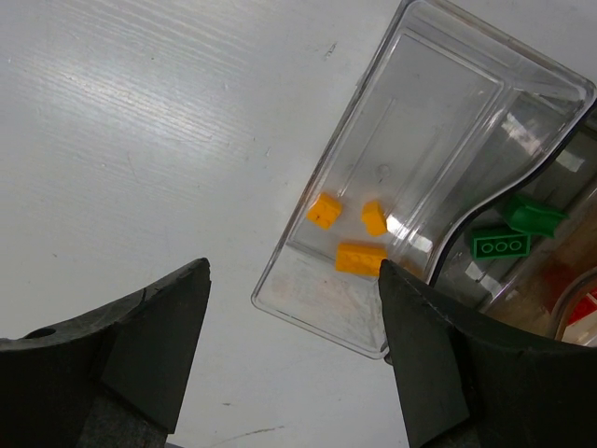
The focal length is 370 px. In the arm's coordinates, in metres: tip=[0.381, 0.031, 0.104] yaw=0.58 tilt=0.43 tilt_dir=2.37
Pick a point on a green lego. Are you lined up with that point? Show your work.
Green lego: pixel (502, 242)
Going straight down, the gripper lands at: (313, 188)
Offset right in the image ≈ 0.115 m
Offset up in the image ≈ -0.025 m
Image right, in the arm's axes = (cos(yaw), sin(yaw)) = (cos(0.58), sin(0.58)) = (0.836, 0.548)
Image up, in the arm's axes = (-sin(yaw), cos(yaw)) = (-0.548, 0.836)
Move = offset right × image right + offset up × image up = 0.115 × (0.836, 0.548) + (-0.025) × (-0.548, 0.836) = (0.110, 0.042) m
Target = tip + move = (0.381, 0.031) + (0.110, 0.042) = (0.491, 0.073) m
Distance to move = √(0.110² + 0.042²) = 0.118 m
Lined up (within 0.02 m)? 0.118 ≥ 0.02, so no
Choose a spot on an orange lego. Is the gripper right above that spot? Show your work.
Orange lego: pixel (355, 259)
Going straight down, the gripper lands at: (313, 188)
Offset right in the image ≈ 0.028 m
Offset up in the image ≈ -0.042 m
Image right, in the arm's axes = (cos(yaw), sin(yaw)) = (cos(0.58), sin(0.58)) = (0.836, 0.548)
Image up, in the arm's axes = (-sin(yaw), cos(yaw)) = (-0.548, 0.836)
Move = offset right × image right + offset up × image up = 0.028 × (0.836, 0.548) + (-0.042) × (-0.548, 0.836) = (0.046, -0.020) m
Target = tip + move = (0.381, 0.031) + (0.046, -0.020) = (0.427, 0.011) m
Distance to move = √(0.046² + (-0.020)²) = 0.050 m
Lined up (within 0.02 m)? 0.050 ≥ 0.02, so no
